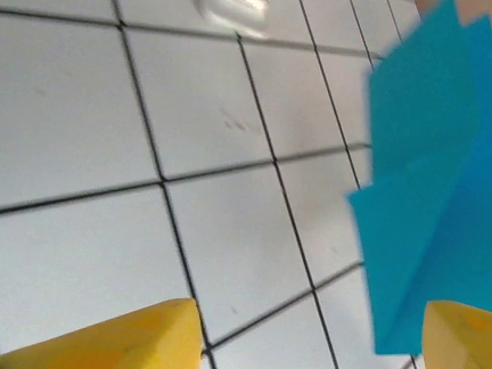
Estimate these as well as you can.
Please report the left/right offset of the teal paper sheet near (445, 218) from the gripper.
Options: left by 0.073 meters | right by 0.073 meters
right by 0.073 meters
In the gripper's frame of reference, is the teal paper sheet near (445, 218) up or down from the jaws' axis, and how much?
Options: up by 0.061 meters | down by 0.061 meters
down by 0.061 meters
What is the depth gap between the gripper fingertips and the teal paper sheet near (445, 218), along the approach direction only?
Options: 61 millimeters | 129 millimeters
129 millimeters
